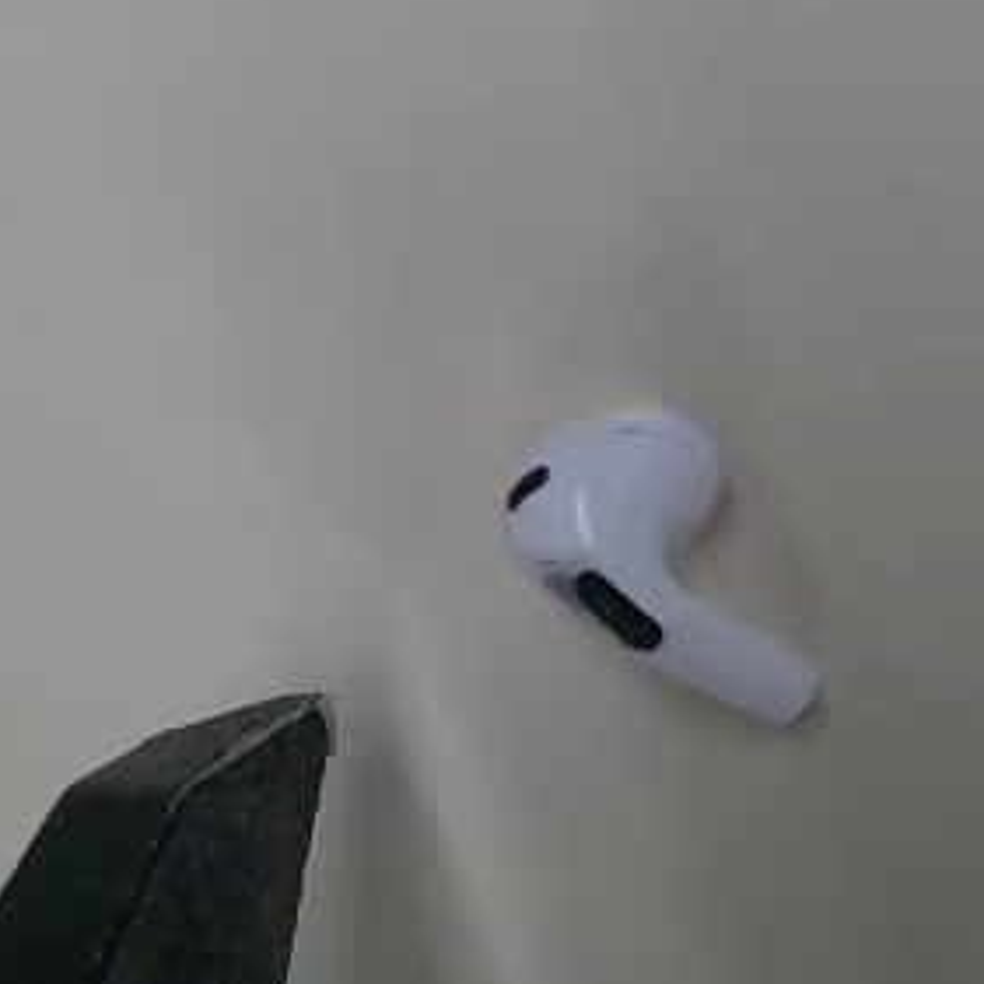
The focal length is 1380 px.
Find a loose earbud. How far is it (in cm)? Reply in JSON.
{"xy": [646, 558], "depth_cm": 11.5}
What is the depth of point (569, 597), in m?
0.117
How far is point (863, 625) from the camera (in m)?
0.123
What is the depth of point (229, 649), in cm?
12.1
